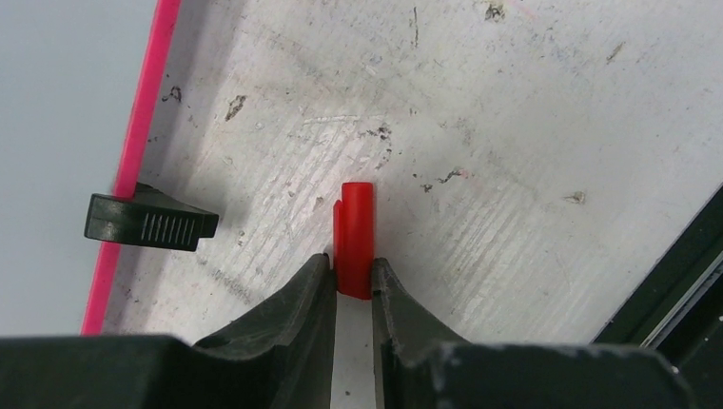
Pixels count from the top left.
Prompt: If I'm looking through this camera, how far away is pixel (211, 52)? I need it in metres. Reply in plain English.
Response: Along the camera's viewing axis, pixel (211, 52) is 0.148 metres out.

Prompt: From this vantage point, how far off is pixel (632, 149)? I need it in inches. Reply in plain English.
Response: Pixel (632, 149) is at a depth of 5.4 inches.

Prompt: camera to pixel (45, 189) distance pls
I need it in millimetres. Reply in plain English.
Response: The range from the camera to pixel (45, 189) is 160 millimetres.

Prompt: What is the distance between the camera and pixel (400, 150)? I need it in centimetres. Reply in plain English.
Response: Measured from the camera, pixel (400, 150) is 14.5 centimetres away.

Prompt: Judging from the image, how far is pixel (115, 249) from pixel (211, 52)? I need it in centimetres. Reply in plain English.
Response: Measured point to point, pixel (115, 249) and pixel (211, 52) are 7.5 centimetres apart.

